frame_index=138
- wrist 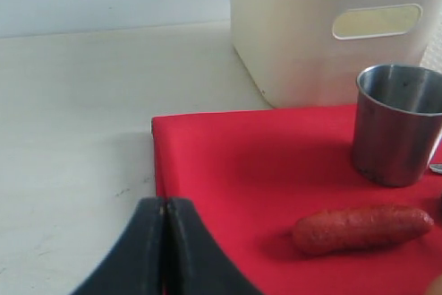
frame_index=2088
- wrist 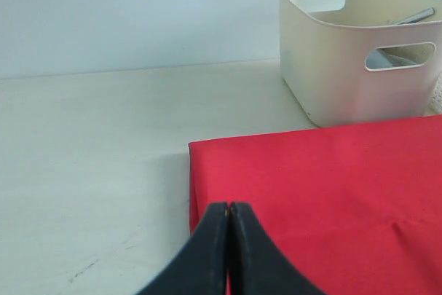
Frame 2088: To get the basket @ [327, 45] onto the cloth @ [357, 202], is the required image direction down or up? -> Down.
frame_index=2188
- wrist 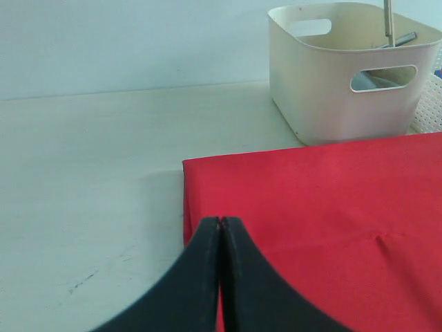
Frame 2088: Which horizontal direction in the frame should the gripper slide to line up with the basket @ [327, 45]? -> Right.
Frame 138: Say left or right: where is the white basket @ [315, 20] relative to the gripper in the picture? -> Right.
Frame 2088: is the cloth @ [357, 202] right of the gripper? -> Yes.
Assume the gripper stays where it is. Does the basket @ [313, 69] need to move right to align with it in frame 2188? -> No.
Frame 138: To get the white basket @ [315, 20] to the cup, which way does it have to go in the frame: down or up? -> Down.
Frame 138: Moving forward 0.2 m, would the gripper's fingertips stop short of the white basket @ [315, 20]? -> Yes.
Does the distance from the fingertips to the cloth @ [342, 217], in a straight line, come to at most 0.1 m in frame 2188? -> No.
